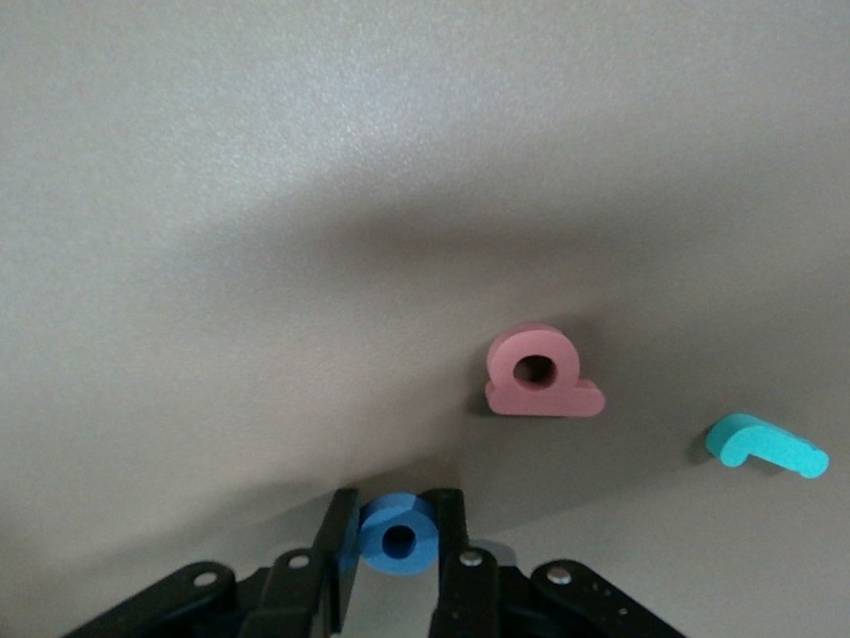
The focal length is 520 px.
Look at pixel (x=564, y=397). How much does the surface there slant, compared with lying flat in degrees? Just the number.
1
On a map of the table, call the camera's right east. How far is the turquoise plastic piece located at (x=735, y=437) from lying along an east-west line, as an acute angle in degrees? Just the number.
10
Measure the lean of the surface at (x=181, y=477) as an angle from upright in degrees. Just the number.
90
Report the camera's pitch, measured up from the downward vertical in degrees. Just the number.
15
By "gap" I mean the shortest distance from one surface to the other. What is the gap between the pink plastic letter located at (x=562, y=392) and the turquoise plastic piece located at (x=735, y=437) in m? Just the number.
0.036
